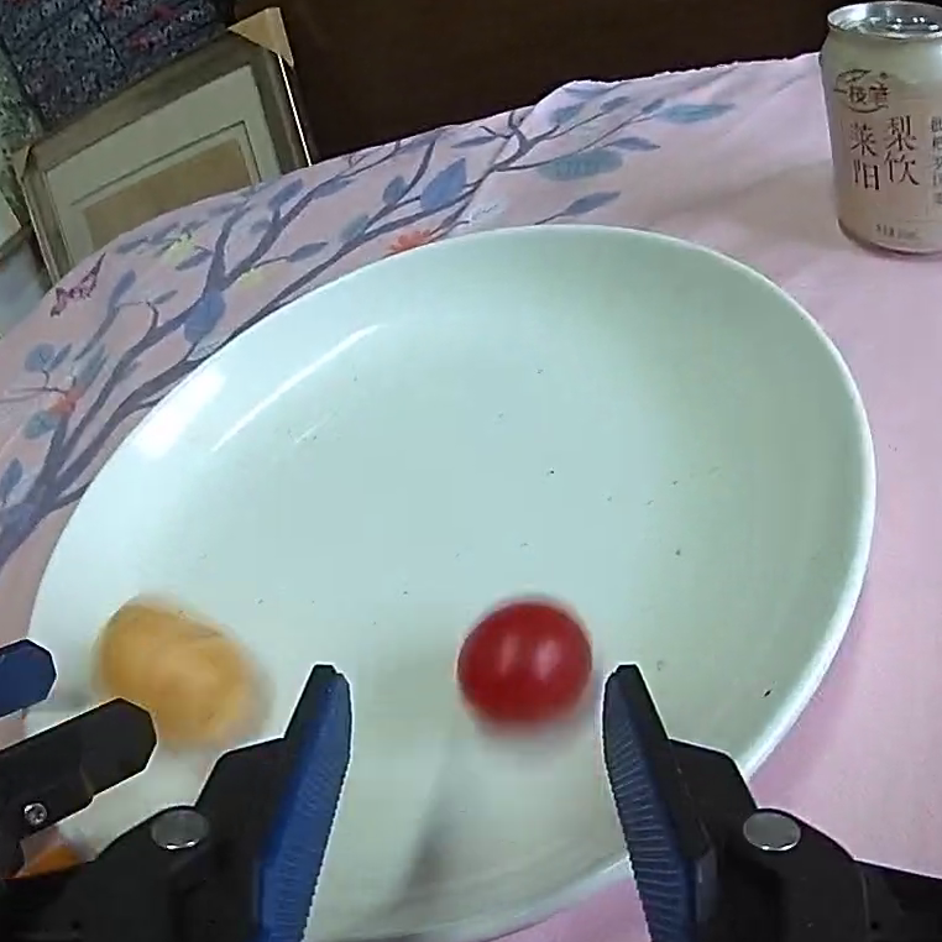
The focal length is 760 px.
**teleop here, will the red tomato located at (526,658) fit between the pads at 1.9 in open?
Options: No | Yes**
Yes

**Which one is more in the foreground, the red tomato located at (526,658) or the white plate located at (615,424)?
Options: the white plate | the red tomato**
the red tomato

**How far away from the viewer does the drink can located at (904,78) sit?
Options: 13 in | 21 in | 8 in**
8 in

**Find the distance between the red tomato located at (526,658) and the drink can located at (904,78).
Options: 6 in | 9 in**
9 in

